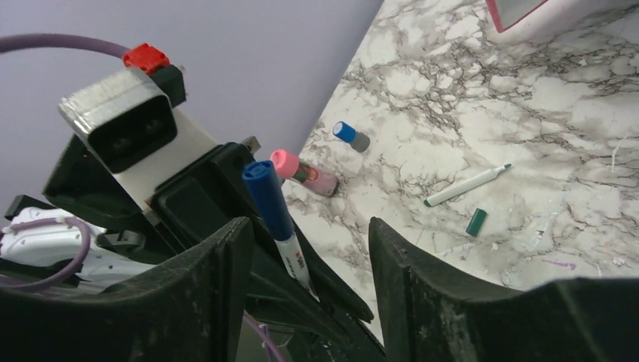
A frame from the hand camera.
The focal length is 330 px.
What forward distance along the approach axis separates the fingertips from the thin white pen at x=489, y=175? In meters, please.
Approximately 0.169 metres.
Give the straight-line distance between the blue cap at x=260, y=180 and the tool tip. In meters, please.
The fingertips are 0.041 metres from the blue cap at x=260, y=180.
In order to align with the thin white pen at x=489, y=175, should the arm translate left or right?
The answer is right.
